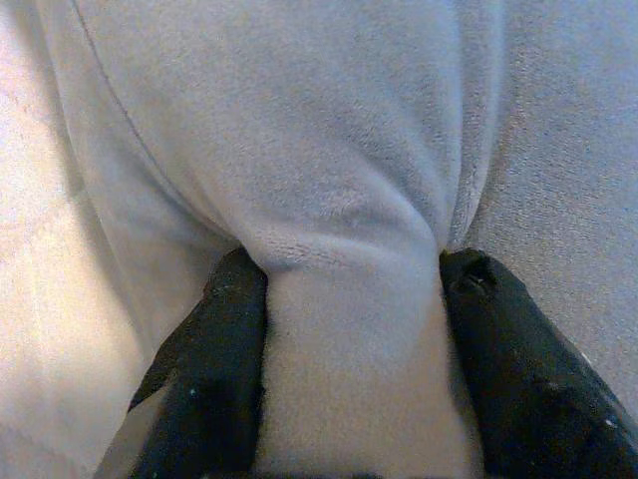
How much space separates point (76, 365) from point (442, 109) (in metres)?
0.121

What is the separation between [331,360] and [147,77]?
5.7 cm

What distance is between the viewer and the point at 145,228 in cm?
9.7

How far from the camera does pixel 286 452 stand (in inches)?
2.48

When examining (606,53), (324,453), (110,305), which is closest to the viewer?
(324,453)

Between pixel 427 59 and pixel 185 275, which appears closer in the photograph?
pixel 427 59

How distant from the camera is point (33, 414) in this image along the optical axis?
0.115 meters

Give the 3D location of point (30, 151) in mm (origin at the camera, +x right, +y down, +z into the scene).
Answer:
(-98, -31, 137)

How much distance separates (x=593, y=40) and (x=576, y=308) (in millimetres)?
59

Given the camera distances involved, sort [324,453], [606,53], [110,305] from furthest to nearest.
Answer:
[110,305] > [606,53] > [324,453]

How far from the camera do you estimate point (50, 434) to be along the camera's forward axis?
115 millimetres

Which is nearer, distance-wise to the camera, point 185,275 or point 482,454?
point 482,454

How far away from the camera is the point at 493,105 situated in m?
0.086

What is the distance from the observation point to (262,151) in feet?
0.229

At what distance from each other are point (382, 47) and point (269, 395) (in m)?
0.061

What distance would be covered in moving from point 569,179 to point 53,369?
147mm

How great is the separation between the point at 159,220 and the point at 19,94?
97mm

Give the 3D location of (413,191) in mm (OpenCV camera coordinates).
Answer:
(17, -10, 78)

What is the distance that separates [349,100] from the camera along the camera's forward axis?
6.9 cm

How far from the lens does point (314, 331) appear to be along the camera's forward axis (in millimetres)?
70

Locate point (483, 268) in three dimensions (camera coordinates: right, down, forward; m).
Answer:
(0.031, 0.005, 0.078)

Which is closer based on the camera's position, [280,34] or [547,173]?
[280,34]

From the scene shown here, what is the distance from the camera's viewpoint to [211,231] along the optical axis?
89 millimetres
